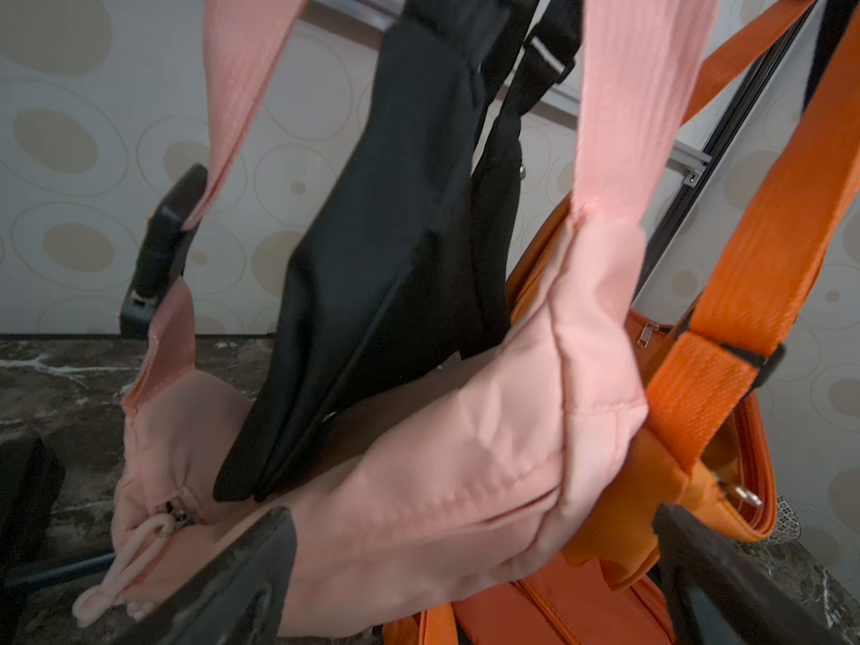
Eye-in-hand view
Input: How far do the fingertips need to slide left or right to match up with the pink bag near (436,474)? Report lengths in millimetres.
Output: 11 millimetres left
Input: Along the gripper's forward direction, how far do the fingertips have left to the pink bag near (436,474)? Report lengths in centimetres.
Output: 1.3 centimetres
